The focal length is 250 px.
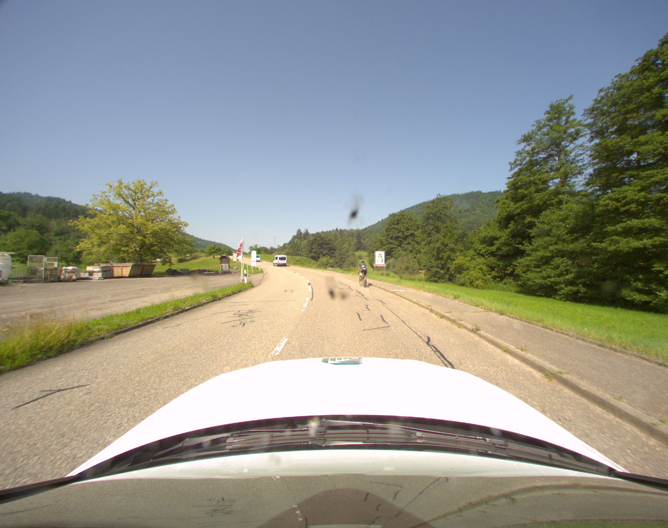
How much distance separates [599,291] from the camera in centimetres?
2248

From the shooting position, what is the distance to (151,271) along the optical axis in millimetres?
26809

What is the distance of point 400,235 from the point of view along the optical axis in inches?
2873

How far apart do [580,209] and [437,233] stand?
2638 cm

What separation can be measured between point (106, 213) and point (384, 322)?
31.9 metres

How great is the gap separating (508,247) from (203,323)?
37465mm

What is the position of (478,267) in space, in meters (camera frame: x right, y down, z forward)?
(20.30, 0.68, 36.34)

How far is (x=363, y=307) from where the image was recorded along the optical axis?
344 inches

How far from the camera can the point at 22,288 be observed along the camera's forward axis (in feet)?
48.6

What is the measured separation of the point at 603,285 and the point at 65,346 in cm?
3675

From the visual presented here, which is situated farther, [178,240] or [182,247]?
[178,240]

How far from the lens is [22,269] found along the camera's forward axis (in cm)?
1788

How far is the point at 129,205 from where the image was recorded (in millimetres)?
27405

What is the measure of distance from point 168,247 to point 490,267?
42.1m

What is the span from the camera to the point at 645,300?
20.6 meters

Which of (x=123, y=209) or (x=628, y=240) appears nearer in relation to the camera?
(x=628, y=240)

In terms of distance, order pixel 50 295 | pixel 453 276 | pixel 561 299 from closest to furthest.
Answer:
1. pixel 50 295
2. pixel 561 299
3. pixel 453 276

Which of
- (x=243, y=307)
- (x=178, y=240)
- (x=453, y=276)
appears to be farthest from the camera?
(x=453, y=276)

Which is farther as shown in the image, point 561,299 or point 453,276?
point 453,276

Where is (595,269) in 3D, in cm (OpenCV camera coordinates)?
(1971, 49, 1917)

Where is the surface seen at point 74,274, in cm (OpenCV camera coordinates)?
(-2086, 95, 1970)

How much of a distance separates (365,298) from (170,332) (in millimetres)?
7208

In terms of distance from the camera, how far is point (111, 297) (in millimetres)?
11986
